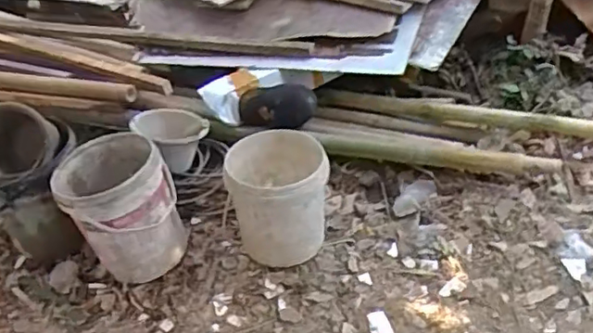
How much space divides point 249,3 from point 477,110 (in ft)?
3.813

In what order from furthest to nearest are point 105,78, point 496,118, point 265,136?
1. point 105,78
2. point 496,118
3. point 265,136

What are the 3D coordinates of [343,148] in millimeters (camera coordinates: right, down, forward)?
(174, -66, 2213)

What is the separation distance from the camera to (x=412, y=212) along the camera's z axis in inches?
78.92

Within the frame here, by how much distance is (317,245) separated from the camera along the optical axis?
6.320 ft

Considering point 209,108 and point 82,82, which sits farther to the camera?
point 82,82

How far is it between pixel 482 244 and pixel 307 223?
22.55 inches

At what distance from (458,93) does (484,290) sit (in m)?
0.864

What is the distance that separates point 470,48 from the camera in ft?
7.937

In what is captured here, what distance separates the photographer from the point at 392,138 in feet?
7.199

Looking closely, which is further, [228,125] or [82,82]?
[82,82]

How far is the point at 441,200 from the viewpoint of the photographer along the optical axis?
2.021m

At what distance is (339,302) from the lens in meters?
1.804

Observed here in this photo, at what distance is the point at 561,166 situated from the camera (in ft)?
6.666

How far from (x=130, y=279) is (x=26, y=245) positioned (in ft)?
1.427

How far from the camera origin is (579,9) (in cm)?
221.0

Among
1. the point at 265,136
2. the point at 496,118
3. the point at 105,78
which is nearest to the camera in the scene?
the point at 265,136

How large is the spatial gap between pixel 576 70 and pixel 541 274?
34.16 inches

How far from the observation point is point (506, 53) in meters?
2.373

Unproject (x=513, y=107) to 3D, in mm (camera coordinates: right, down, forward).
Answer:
(829, -226, 2259)

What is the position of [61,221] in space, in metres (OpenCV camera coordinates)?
(-0.776, 0.181, 1.974)

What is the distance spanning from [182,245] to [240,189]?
42.9cm

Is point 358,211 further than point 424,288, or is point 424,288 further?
point 358,211
